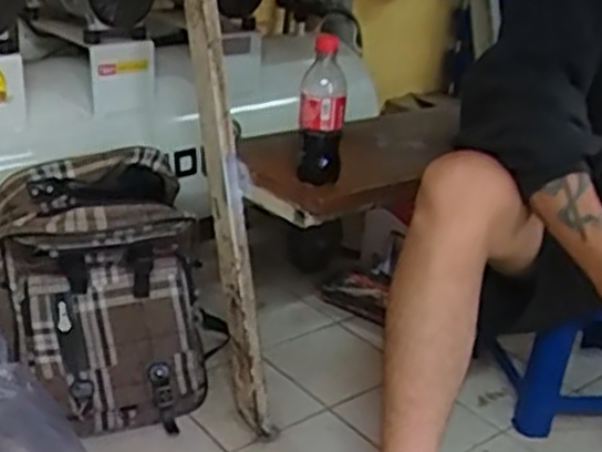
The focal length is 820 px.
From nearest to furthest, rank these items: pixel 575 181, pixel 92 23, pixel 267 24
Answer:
1. pixel 575 181
2. pixel 92 23
3. pixel 267 24

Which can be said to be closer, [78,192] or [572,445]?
[78,192]

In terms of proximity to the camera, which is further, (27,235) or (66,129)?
(66,129)

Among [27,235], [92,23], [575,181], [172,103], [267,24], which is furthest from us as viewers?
[267,24]

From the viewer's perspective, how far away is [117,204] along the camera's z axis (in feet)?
3.455

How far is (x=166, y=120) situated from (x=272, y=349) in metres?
0.446

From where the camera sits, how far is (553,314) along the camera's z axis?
1.098 meters

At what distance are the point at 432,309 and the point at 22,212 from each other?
55.1cm

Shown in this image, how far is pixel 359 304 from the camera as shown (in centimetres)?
153.5

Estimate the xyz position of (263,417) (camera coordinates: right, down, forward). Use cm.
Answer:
(-5.6, 28.7, 123.5)

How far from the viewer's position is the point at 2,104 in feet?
3.698

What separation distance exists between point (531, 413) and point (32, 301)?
0.779 metres

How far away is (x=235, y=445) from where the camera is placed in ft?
4.031

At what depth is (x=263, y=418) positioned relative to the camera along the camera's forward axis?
1235 millimetres

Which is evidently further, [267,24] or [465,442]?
[267,24]

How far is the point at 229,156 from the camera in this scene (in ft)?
3.630

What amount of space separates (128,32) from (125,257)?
0.334 meters

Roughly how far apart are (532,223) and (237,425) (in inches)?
22.72

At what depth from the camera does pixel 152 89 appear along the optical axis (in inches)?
50.90

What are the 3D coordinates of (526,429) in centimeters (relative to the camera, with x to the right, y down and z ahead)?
(35.5, 32.1, 131.5)

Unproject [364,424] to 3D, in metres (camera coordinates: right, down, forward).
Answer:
(0.099, 0.308, 1.283)

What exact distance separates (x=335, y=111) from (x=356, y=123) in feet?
1.347

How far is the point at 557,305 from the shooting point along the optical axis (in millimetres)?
1079
